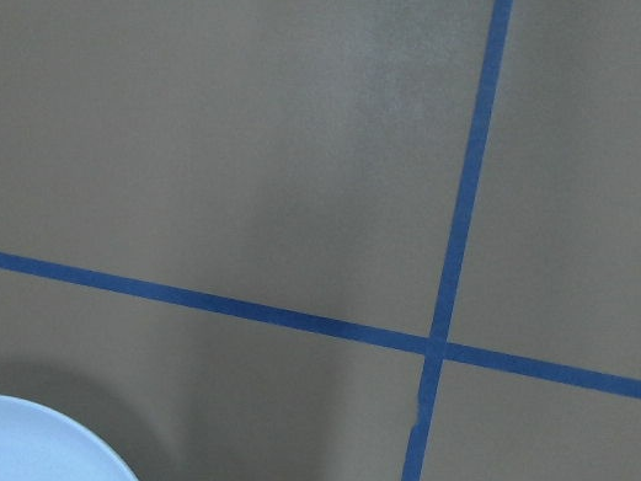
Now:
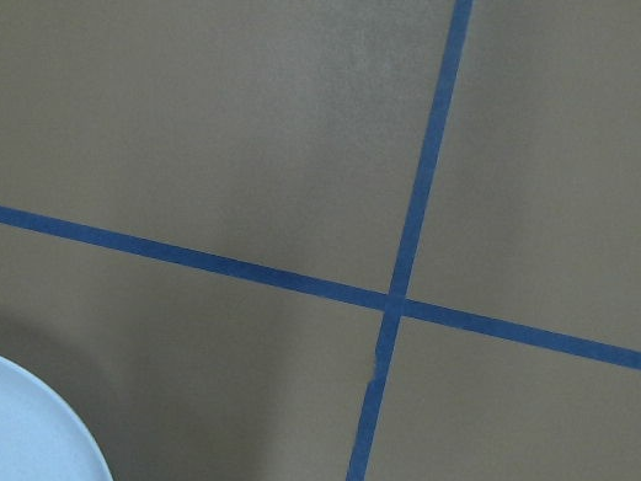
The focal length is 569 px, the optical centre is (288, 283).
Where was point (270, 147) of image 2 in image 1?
[305, 195]
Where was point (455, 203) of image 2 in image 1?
[494, 244]
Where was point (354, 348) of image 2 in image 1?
[396, 393]
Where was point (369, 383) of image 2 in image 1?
[412, 427]
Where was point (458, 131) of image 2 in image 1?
[494, 171]
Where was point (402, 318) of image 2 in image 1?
[444, 361]
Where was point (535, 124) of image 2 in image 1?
[574, 161]
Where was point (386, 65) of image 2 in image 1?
[419, 109]
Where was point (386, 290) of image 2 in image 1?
[427, 334]
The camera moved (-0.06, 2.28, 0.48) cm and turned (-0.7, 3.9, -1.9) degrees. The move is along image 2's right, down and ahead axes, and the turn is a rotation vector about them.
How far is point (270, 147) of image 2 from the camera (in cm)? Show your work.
In image 1: (305, 195)
Lens distortion: small
Corrected for the turn = (305, 195) rotated by (0.7, -3.9, 1.9) degrees = (269, 188)
Shift in y = 188 − 147 = 41 px
Pixels from centre = 188 − 283 = -95 px
Depth = (focal length × move down − pixels from centre × move ahead) / shift = (569 × 2.28 − (-95) × 0.48) / 41 = (1297.32 − (-45.6)) / 41 = 1342.92 / 41 = 32.8 cm
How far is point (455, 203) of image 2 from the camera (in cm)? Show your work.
In image 1: (494, 244)
Lens distortion: small
Corrected for the turn = (494, 244) rotated by (0.7, -3.9, 1.9) degrees = (453, 244)
Shift in y = 244 − 203 = 41 px
Pixels from centre = 244 − 283 = -39 px
Depth = (focal length × move down − pixels from centre × move ahead) / shift = (569 × 2.28 − (-39) × 0.48) / 41 = (1297.32 − (-18.72)) / 41 = 1316.04 / 41 = 32.1 cm
